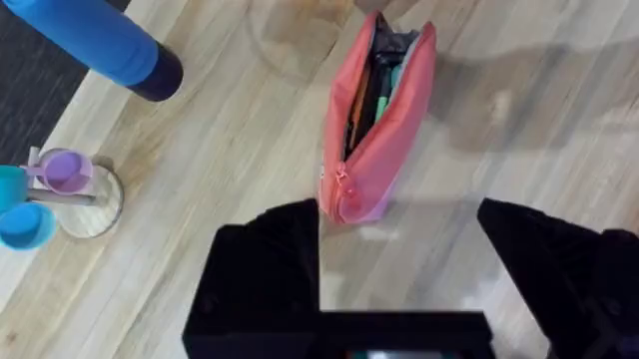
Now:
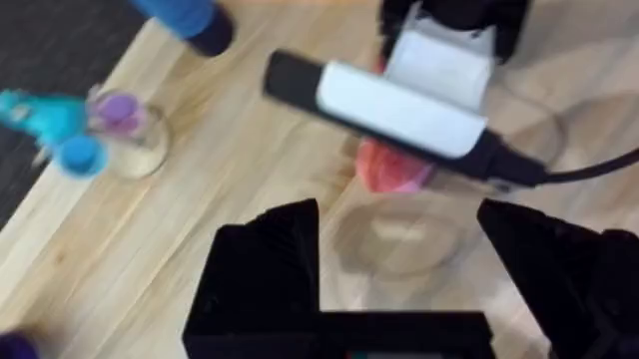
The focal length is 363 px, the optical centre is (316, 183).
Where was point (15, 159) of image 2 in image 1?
out of view
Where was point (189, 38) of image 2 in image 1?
[132, 86]
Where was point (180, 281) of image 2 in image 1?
[149, 343]
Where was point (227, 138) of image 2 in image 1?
[184, 183]
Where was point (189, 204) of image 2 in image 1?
[150, 259]
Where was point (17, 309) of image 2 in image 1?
out of view
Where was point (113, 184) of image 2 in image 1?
[65, 247]
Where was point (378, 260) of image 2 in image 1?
[356, 293]
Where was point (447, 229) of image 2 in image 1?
[420, 252]
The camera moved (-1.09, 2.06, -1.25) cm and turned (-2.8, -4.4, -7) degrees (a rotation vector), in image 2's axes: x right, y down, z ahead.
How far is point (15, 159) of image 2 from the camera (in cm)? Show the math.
Match in image 1: out of view, so can't triangulate
Depth by eye ~ 175.3 cm
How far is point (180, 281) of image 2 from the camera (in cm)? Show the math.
Match in image 1: (149, 343)
Lens distortion: small
With the camera's turn undone = (149, 343) rotated by (2.8, 4.4, 7) degrees = (168, 299)
Shift in y = 299 - 281 = 18 px
Pixels from centre = 299 - 183 = 116 px
Depth = (focal length * move down - pixels from centre * move ahead) / shift = (363 * 2.06 - 116 * (-1.25)) / 18 = (747.78 - (-145)) / 18 = 892.78 / 18 = 49.6 cm
